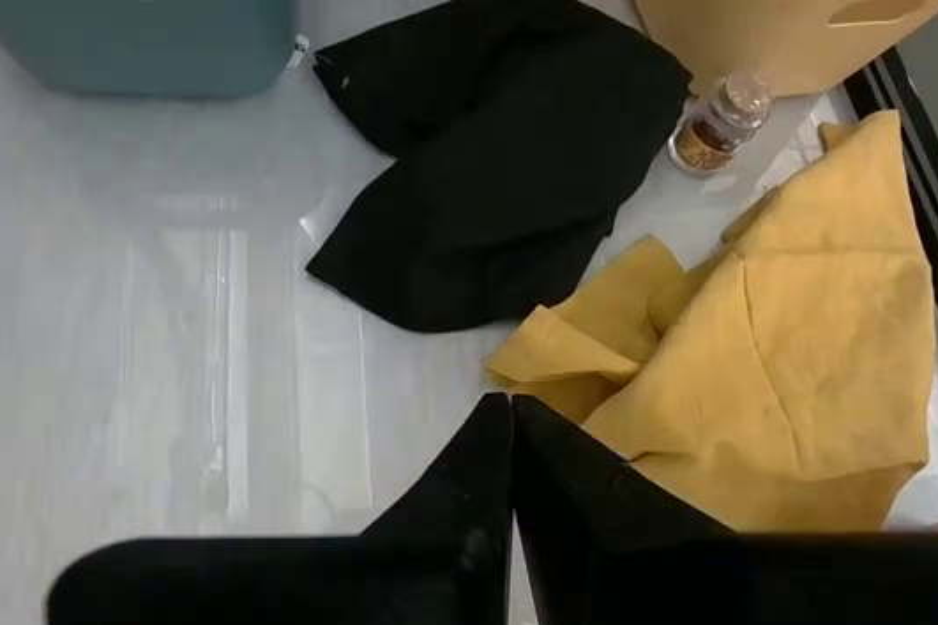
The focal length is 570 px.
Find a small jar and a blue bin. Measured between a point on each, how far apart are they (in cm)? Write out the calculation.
Small jar: at (726, 115), depth ≈ 34.0 cm
Blue bin: at (115, 46), depth ≈ 28.5 cm
Gap across the image ≈ 33.3 cm
Depth gap = 34.0 - 28.5 = 5.5 cm
Total distance = √(gap across the image² + depth gap²) = √(33.3² + 5.5²) = 33.8 cm
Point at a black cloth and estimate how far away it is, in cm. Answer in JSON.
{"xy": [518, 96], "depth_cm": 31.6}
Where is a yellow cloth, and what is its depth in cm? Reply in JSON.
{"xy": [739, 369], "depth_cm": 28.0}
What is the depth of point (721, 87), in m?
0.342
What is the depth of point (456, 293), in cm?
31.1
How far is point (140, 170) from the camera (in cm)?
31.7
